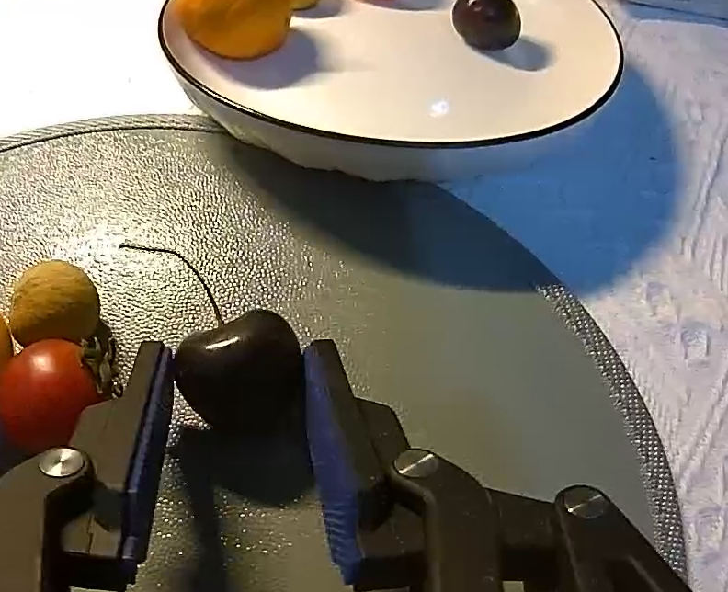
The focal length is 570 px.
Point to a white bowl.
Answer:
(565, 122)

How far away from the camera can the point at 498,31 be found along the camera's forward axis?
0.20m

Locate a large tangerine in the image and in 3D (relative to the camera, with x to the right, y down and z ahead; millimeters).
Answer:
(234, 5), at (-43, -103, 178)

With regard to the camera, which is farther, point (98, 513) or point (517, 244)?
point (517, 244)

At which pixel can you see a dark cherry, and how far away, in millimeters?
(239, 368), 117 millimeters

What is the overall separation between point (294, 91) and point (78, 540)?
0.549 ft

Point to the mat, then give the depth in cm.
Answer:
(427, 269), 16.0 cm

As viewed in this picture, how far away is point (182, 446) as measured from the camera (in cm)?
12.7

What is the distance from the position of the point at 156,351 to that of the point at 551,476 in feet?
0.32

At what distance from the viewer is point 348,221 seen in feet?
0.55

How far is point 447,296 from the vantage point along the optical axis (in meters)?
0.16

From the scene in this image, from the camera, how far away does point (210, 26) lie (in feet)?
0.60

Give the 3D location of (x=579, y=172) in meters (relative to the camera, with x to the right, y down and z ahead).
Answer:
(0.078, -0.040, 0.187)

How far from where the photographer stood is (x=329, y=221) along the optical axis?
0.17 metres

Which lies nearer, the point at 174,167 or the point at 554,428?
the point at 554,428

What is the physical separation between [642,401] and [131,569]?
0.422 ft

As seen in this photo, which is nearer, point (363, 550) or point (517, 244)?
point (363, 550)

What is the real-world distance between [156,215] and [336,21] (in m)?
0.12

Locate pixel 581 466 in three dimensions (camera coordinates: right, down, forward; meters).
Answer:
(0.055, 0.043, 0.130)

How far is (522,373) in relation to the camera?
14.4 centimetres

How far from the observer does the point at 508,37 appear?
206 millimetres
